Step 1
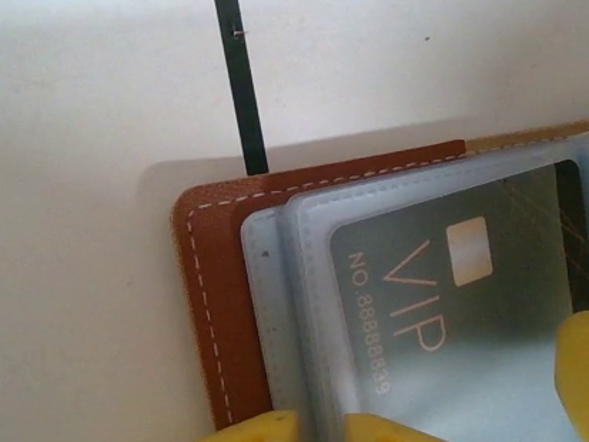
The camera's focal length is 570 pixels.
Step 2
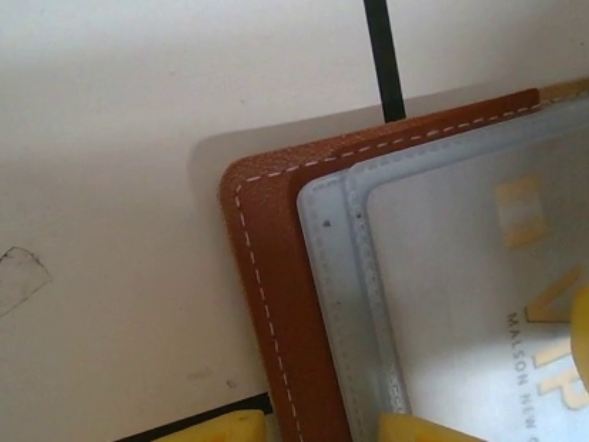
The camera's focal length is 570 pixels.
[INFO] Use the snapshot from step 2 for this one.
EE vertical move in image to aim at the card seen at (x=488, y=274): Up
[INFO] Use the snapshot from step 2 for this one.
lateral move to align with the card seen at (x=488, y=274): Right by 2.8 cm
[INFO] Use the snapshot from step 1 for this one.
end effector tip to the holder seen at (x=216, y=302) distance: 2.9 cm
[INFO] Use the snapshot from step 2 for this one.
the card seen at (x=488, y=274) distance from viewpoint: 9.4 cm
